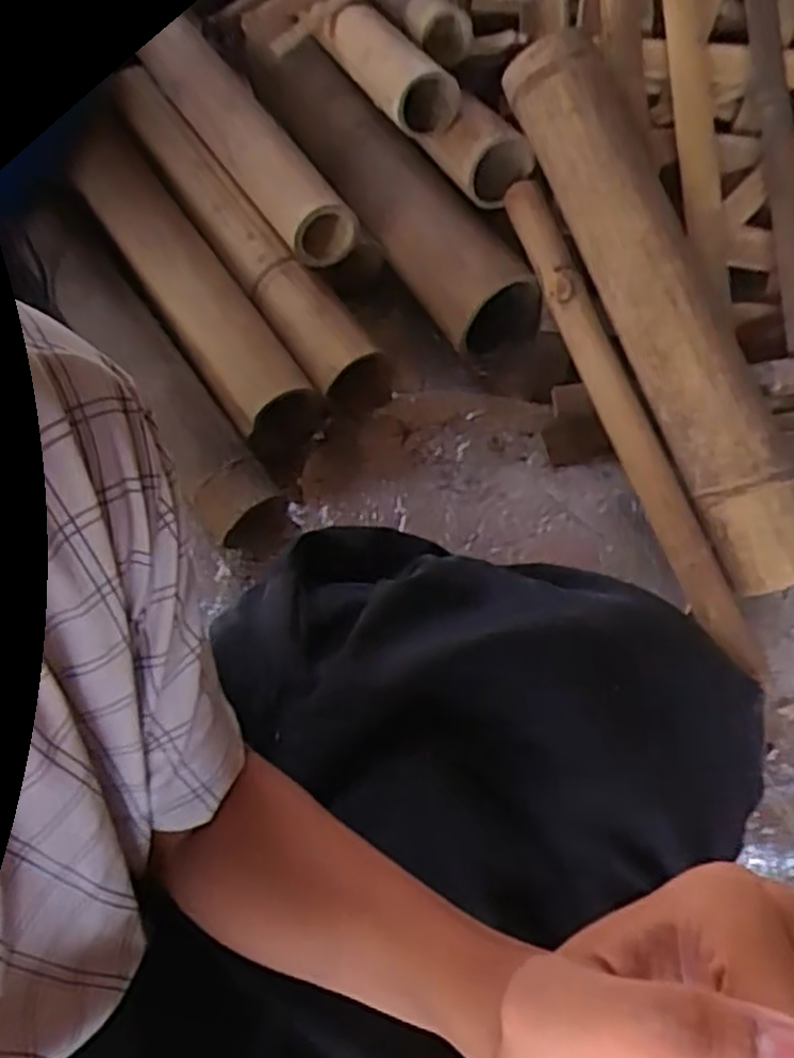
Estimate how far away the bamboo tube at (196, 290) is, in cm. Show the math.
Opposite edges: (83, 143), (303, 447)
True size ≈ 38.2 cm
Size in pixels = √((303 − 83)² + (447 − 143)²) = 375 px
Focal length ≈ 820 px
Distance = focal length × true size ÷ size in pixels = 820 × 38.2 ÷ 375 = 83.5 cm
